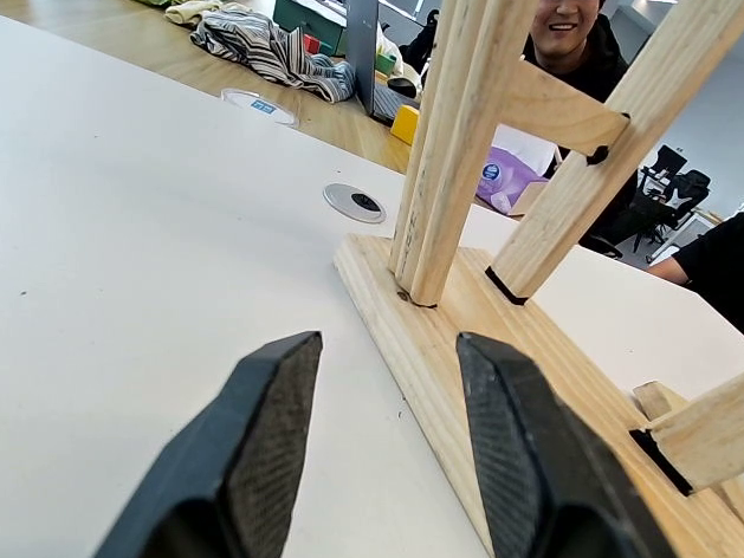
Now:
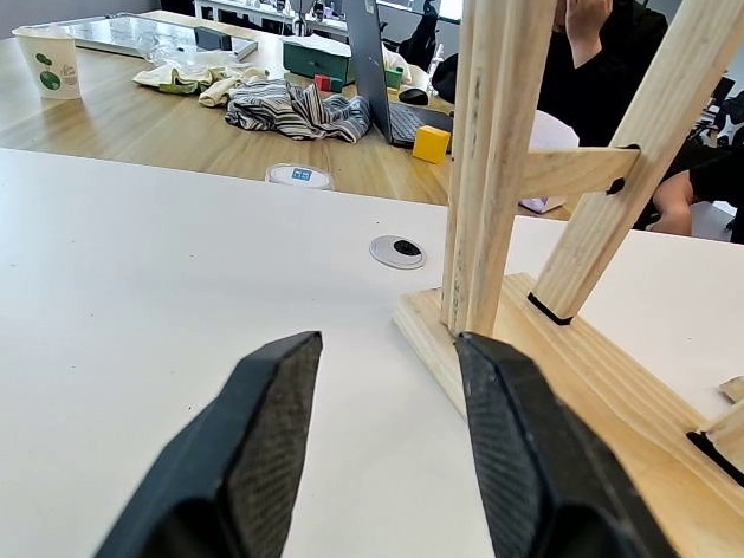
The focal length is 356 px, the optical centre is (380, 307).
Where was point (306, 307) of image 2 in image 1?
[231, 226]
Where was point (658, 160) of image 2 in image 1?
[646, 131]
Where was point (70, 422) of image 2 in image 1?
out of view
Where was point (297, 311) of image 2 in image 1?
[218, 226]
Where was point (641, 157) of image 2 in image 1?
[630, 127]
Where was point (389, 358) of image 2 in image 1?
[320, 300]
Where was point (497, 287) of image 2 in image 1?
[459, 227]
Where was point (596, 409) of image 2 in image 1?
hidden
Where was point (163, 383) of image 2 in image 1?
[0, 259]
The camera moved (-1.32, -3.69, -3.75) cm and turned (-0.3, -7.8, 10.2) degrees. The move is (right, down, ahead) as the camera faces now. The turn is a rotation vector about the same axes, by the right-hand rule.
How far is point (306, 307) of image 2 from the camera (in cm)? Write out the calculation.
In image 1: (231, 226)
Lens distortion: small
Corrected for the turn = (231, 226) rotated by (0.3, 7.8, -10.2) degrees = (274, 250)
Disparity in y = 250 - 307 = -57 px
Pixels from centre = 250 - 307 = -57 px
Depth = (focal length * move down - pixels from centre * move ahead) / disparity = (356 * (-3.69) - (-57) * (-3.75)) / (-57) = (-1313.64 - 213.75) / (-57) = -1527.39 / (-57) = 26.8 cm
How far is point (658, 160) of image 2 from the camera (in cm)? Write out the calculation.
In image 1: (646, 131)
Lens distortion: small
Corrected for the turn = (646, 131) rotated by (0.3, 7.8, -10.2) degrees = (689, 54)
Disparity in y = 54 - 160 = -106 px
Pixels from centre = 54 - 307 = -253 px
Depth = (focal length * move down - pixels from centre * move ahead) / disparity = (356 * (-3.69) - (-253) * (-3.75)) / (-106) = (-1313.64 - 948.75) / (-106) = -2262.39 / (-106) = 21.3 cm
